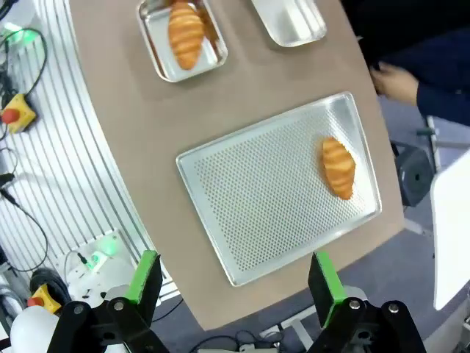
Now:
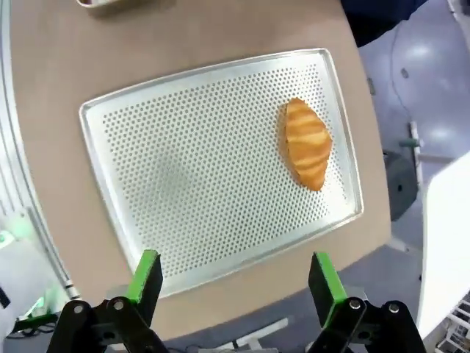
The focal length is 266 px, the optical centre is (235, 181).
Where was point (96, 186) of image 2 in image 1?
[193, 212]
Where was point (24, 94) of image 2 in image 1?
[123, 148]
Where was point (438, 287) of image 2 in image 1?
[450, 265]
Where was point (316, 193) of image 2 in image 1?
[346, 200]
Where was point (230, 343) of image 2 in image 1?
[276, 326]
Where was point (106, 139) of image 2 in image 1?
[199, 179]
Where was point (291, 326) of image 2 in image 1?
hidden
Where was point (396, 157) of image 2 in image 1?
[412, 150]
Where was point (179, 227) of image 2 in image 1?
[254, 234]
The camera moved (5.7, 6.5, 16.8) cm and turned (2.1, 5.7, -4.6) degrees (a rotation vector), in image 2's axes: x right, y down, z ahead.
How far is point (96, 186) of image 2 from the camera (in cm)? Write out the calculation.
Match in image 1: (193, 212)
Lens distortion: too large to triangulate
Estimated depth: about 34.4 cm
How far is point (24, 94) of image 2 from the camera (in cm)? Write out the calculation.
Match in image 1: (123, 148)
Lens distortion: too large to triangulate
Estimated depth: about 29.4 cm
